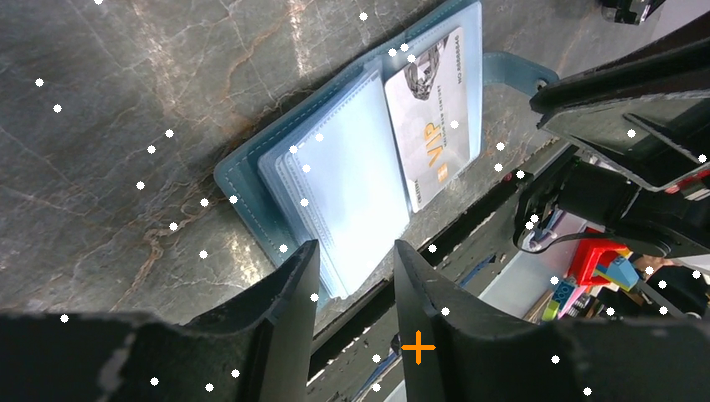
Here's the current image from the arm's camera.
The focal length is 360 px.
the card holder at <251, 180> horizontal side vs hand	left
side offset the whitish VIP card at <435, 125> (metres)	right 0.040
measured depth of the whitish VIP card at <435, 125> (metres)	0.185
